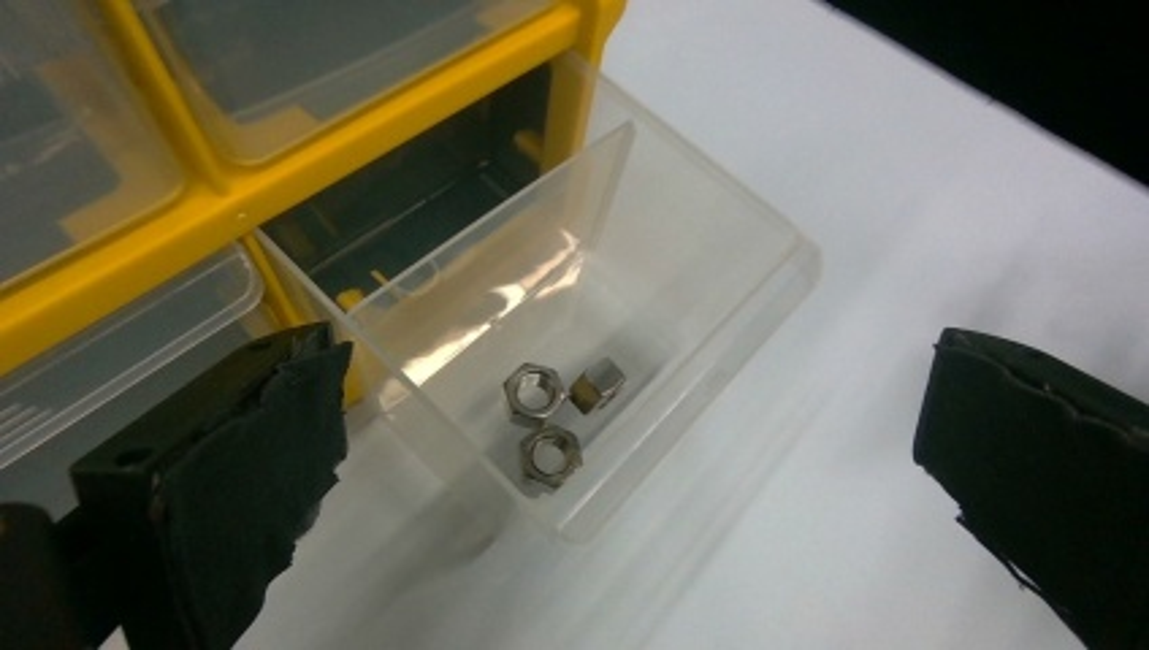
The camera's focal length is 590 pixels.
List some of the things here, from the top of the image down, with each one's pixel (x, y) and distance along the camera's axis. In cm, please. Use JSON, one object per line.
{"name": "clear plastic drawer", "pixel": [264, 77], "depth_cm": 12.8}
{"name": "clear plastic drawer", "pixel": [82, 161], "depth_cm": 11.3}
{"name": "yellow storage cabinet", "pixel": [220, 201], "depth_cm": 13.6}
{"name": "clear plastic drawer", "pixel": [638, 250], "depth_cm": 23.6}
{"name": "metal hex nut", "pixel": [597, 385], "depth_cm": 23.8}
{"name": "clear plastic drawer", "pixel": [82, 391], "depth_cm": 13.1}
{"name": "metal hex nut", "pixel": [535, 394], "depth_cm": 24.5}
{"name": "metal hex nut", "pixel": [551, 456], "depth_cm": 21.3}

